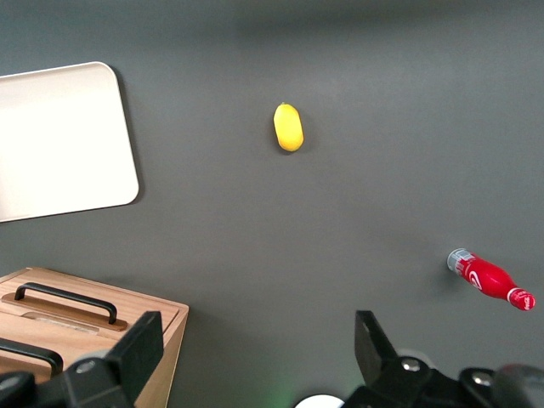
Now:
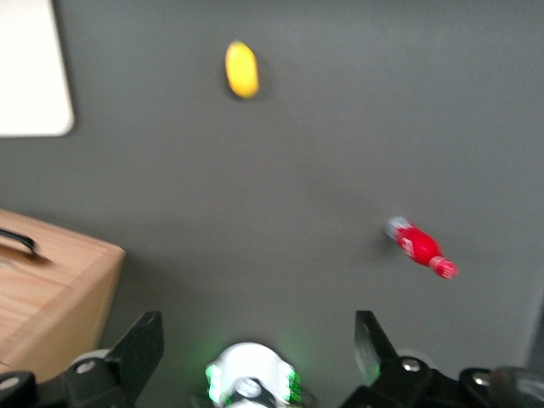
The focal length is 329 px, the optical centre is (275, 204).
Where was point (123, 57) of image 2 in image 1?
[181, 130]
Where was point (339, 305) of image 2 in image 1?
[409, 347]
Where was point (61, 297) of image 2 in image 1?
hidden
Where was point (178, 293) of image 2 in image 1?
[243, 347]
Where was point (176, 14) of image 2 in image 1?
[224, 87]
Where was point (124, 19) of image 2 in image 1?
[180, 98]
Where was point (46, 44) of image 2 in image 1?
[116, 128]
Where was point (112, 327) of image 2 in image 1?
[182, 386]
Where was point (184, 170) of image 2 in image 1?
[242, 225]
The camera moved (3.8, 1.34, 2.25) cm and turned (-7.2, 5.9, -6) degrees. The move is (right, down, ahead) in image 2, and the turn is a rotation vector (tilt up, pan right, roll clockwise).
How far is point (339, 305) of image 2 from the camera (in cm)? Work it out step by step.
Match in image 1: (409, 347)
Lens distortion: small
With the camera's turn undone = (409, 347) rotated by (7.2, -5.9, 6) degrees = (354, 307)
Parallax in x = 354 - 339 = 15 px
Pixels from centre = 354 - 275 = 79 px
Depth = (focal length * move right - pixels from centre * move ahead) / parallax = (329 * 3.8 - 79 * 2.25) / 15 = (1250.2 - 177.75) / 15 = 1072.45 / 15 = 71.5 cm
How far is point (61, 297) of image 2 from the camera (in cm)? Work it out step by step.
Match in image 1: hidden, so can't triangulate
Estimated depth ~ 47.0 cm
